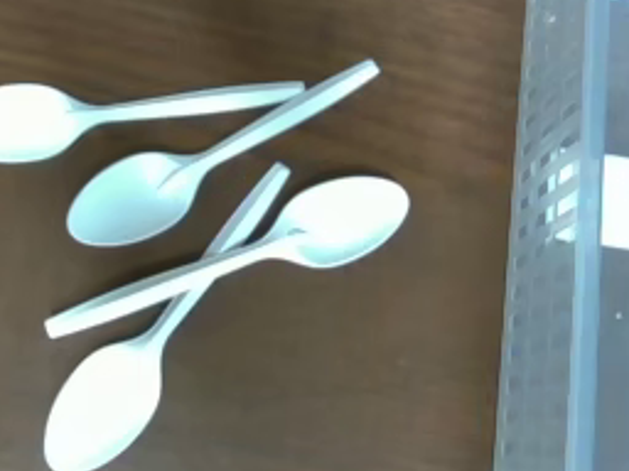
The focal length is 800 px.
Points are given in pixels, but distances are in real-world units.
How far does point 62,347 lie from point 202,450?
0.246 ft

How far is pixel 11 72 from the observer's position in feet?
1.176

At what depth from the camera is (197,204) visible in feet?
1.185

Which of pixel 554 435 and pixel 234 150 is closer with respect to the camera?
pixel 554 435

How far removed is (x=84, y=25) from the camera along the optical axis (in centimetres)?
37.2

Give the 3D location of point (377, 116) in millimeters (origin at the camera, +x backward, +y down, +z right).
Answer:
(-392, -57, 28)

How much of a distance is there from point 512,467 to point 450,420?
0.032m

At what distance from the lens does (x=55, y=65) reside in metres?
0.364

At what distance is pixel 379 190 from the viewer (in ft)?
1.217

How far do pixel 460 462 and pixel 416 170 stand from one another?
13.3cm

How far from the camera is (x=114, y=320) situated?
341 mm

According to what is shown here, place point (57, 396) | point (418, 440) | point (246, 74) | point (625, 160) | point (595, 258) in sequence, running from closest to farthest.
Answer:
point (595, 258), point (57, 396), point (418, 440), point (246, 74), point (625, 160)

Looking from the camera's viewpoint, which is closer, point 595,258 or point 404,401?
point 595,258

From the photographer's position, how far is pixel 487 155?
0.398 meters

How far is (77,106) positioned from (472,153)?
0.187 metres

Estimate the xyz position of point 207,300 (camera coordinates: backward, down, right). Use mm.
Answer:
(-352, 29, -48)

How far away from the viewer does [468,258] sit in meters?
0.384

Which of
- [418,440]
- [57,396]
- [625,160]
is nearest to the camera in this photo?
[57,396]

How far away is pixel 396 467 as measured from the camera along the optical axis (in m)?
0.353

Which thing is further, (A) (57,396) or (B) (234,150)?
(B) (234,150)

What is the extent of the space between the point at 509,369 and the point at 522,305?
0.028 metres

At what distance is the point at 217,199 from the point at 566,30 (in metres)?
0.163

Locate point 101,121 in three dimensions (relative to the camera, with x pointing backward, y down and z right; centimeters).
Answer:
(-35.9, -5.3, -9.8)
